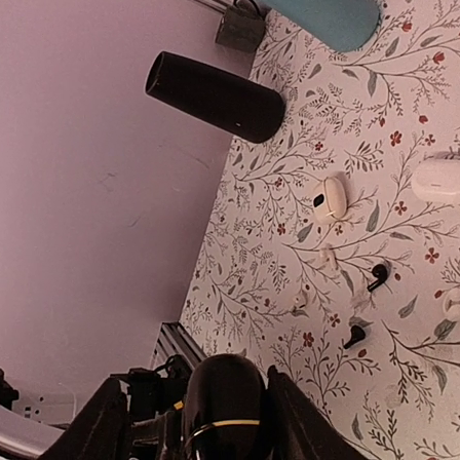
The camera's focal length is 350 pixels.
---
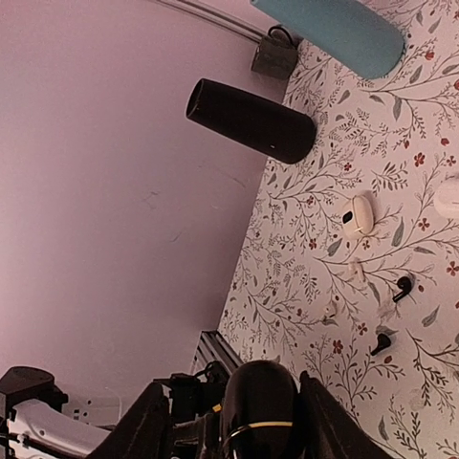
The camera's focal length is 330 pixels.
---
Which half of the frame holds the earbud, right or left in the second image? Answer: Right.
